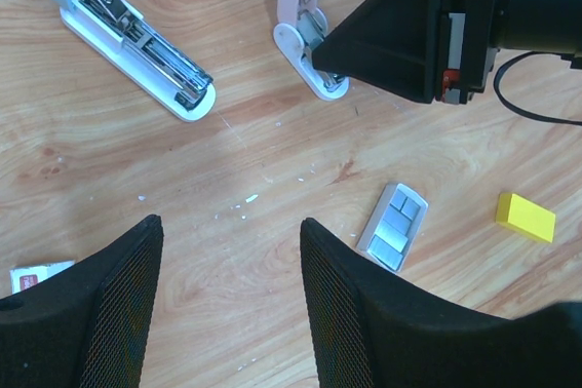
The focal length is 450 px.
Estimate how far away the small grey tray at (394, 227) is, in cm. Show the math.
True size ~ 3.6 cm
Edge pixels: (371, 216), (416, 236)
Apparent size = sqrt((416 - 371)**2 + (236 - 216)**2) = 49 px
Depth = focal length * true size / apparent size = 450 * 3.6 / 49 = 33.1 cm
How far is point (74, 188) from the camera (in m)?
0.25
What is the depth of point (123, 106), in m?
0.27
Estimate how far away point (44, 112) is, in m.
0.25
